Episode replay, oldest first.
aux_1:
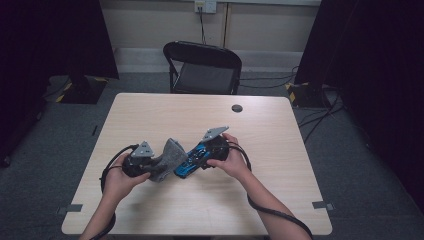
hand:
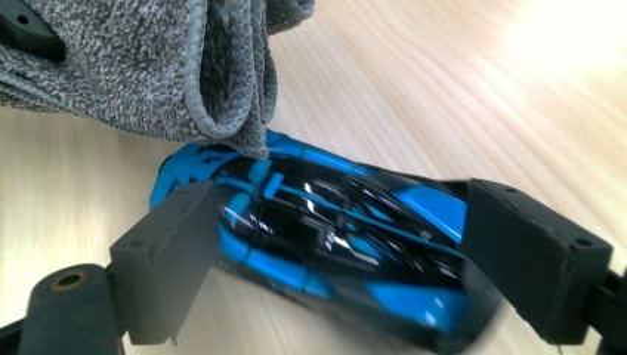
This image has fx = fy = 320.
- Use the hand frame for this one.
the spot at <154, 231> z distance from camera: 64 millimetres
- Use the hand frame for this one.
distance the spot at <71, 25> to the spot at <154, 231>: 89 millimetres
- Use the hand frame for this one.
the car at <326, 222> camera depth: 122 millimetres
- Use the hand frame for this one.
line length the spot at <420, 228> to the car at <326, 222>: 36 millimetres
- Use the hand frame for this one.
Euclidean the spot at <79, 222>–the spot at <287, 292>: 114 millimetres
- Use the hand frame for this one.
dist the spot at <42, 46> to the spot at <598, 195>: 249 millimetres
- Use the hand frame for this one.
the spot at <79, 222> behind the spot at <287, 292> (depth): 35 millimetres
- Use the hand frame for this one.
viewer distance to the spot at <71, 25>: 106 millimetres
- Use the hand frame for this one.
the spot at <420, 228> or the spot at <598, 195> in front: the spot at <420, 228>
